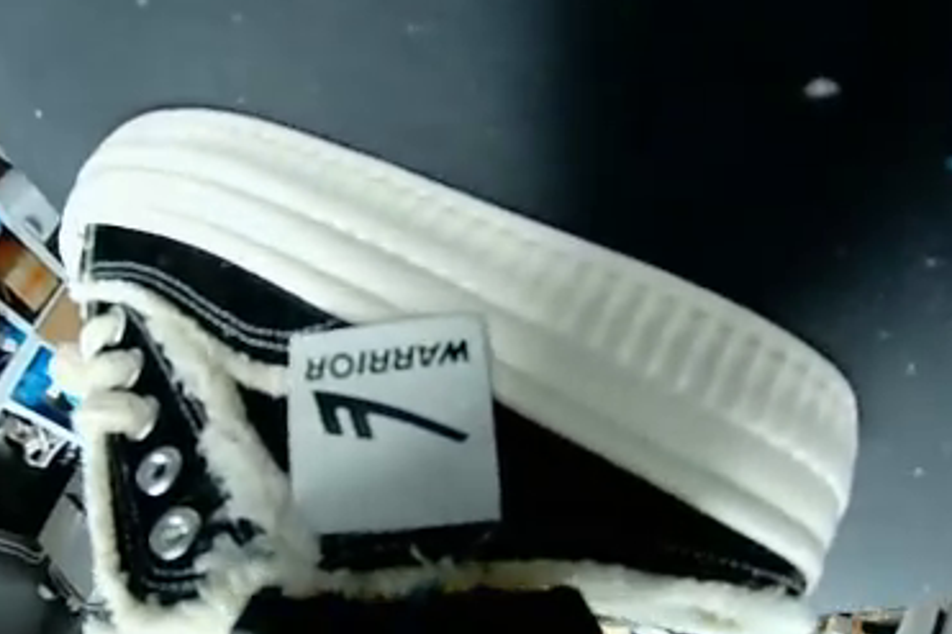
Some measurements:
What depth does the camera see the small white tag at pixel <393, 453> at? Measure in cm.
about 8.9 centimetres
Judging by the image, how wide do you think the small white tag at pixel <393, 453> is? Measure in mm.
about 36 millimetres
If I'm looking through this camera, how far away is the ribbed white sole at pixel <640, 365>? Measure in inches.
about 3.4 inches
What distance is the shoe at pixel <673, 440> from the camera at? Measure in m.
about 0.080 metres
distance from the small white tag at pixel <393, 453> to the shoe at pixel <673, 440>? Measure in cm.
about 4.7 centimetres
